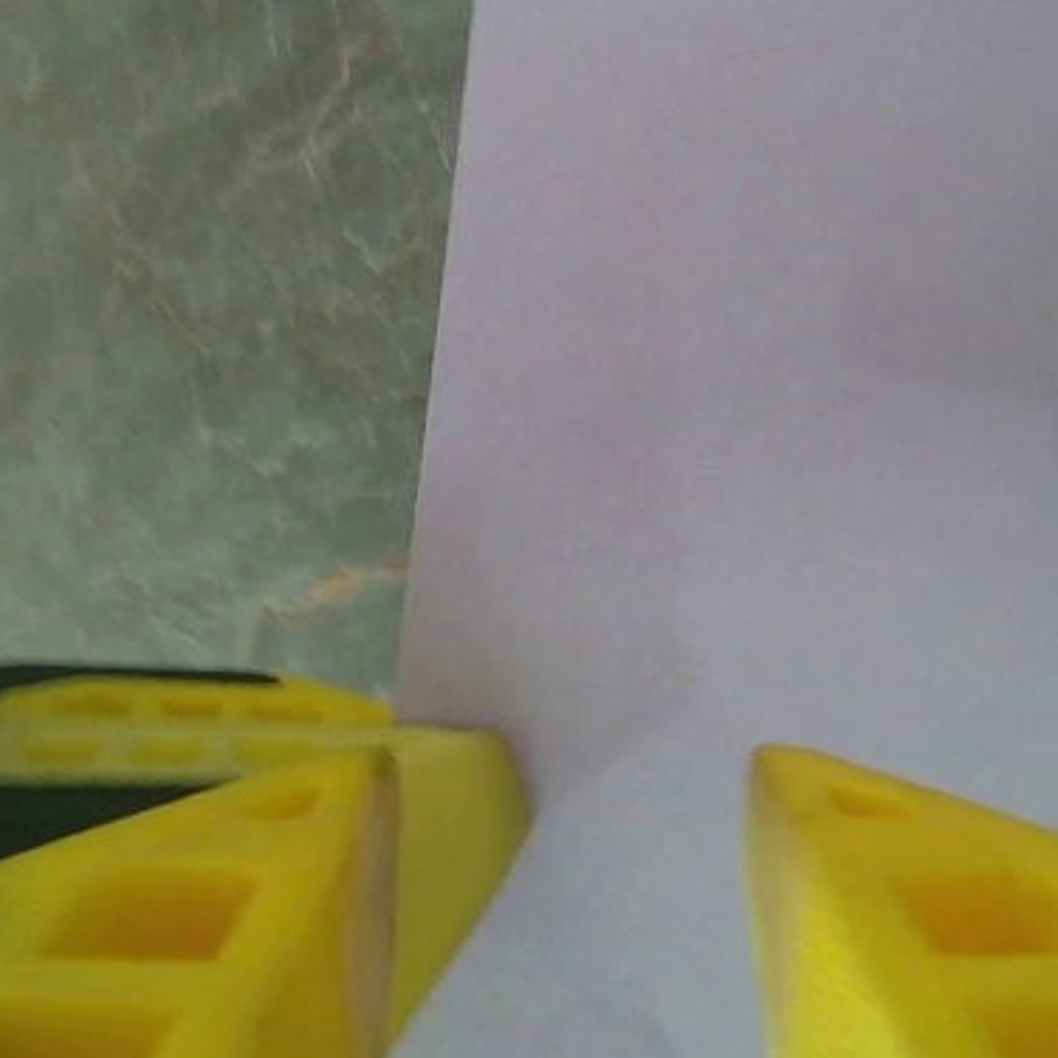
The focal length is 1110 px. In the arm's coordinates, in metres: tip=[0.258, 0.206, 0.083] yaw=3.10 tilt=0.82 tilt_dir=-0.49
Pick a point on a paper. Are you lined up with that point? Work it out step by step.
Paper: at (946, 77)
Going straight down, the gripper lands at: (934, 613)
Offset right in the picture: about -0.002 m
Offset up in the picture: about 0.066 m
Picture right, in the arm's axes = (cos(yaw), sin(yaw)) = (cos(3.10), sin(3.10)) = (-0.999, 0.042)
Picture up, in the arm's axes = (-sin(yaw), cos(yaw)) = (-0.042, -0.999)
Move = offset right * picture right + offset up * picture up = -0.002 * (-0.999, 0.042) + 0.066 * (-0.042, -0.999) = (-0.001, -0.066) m
Target = tip + move = (0.258, 0.206) + (-0.001, -0.066) = (0.257, 0.140) m
Distance to move = sqrt((-0.001)^2 + (-0.066)^2) = 0.066 m
Lined up (within 0.02 m)? 0.066 >= 0.02, so no
